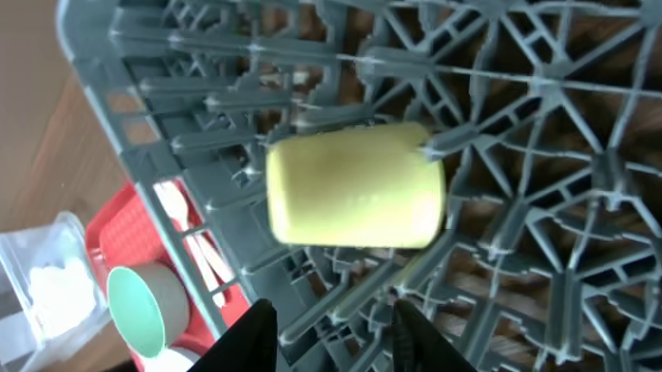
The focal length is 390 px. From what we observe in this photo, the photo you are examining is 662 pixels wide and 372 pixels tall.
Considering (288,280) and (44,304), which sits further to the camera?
(44,304)

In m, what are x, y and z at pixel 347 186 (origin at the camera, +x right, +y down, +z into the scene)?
(0.008, 0.000, 0.189)

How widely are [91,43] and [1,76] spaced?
0.798ft

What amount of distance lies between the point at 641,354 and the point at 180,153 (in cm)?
35.3

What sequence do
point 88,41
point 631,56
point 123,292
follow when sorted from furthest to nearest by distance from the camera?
1. point 123,292
2. point 88,41
3. point 631,56

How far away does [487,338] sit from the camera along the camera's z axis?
237 millimetres

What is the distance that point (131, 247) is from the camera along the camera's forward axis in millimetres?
527

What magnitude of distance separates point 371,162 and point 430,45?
0.10m

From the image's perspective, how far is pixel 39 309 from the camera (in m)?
0.54

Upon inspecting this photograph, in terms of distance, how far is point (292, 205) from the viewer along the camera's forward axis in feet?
0.65

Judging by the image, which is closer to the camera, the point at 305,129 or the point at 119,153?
the point at 305,129

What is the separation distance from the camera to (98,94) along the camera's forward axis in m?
0.32

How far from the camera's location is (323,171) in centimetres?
19.2

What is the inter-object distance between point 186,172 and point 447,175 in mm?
218

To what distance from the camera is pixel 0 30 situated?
41.7 centimetres

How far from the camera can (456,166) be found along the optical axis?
25.3cm

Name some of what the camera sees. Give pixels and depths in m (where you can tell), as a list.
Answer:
- mint green bowl [146, 302]
- grey dishwasher rack [575, 117]: 0.206 m
- red tray [129, 230]: 0.521 m
- crumpled white napkin [62, 290]: 0.617 m

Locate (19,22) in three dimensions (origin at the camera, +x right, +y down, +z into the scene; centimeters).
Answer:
(-34.4, -18.2, 42.1)
